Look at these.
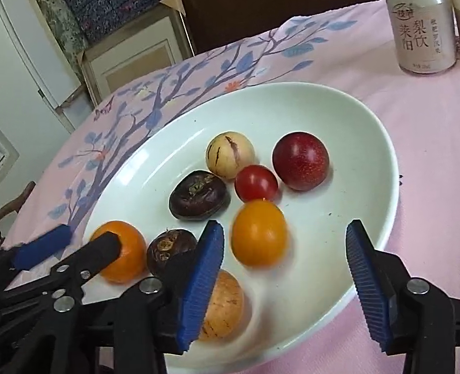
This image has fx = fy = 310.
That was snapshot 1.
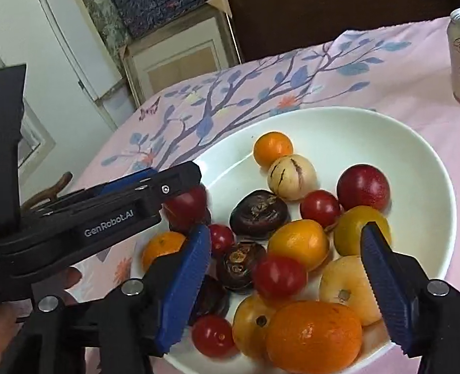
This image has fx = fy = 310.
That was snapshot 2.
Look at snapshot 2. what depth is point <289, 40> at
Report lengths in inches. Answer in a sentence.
The depth is 39.3 in.
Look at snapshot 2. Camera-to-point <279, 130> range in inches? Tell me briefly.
Estimated at 11.9 in.
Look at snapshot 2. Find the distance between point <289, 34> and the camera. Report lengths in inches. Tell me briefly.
Depth: 38.8 in.
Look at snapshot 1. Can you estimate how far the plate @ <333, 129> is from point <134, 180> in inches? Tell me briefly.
Just about 7.6 in.
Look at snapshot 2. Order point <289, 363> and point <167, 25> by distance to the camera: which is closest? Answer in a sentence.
It looks like point <289, 363> is nearer.
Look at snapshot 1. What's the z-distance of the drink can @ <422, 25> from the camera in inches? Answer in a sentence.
It's about 7.8 in away.
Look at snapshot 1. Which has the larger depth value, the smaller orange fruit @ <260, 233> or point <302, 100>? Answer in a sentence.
Point <302, 100> is farther.
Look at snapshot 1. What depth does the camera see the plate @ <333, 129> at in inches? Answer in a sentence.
The depth is 8.7 in.
